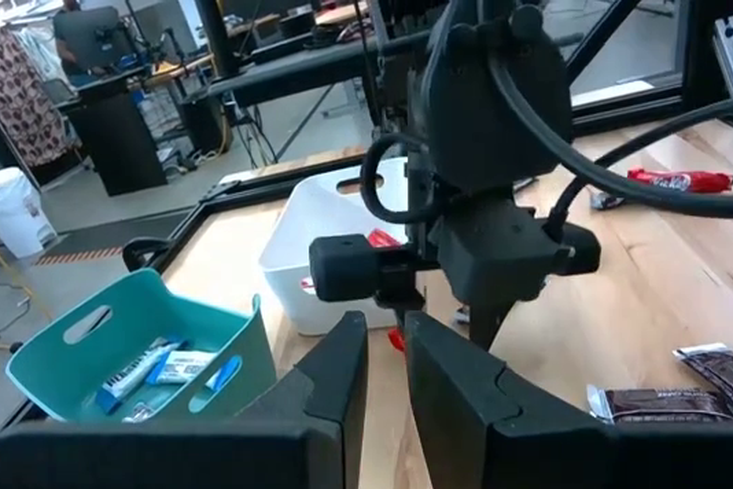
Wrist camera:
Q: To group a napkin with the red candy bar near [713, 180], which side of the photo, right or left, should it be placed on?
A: right
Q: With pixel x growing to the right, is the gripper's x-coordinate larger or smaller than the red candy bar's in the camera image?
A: smaller
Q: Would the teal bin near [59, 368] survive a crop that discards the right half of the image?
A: yes
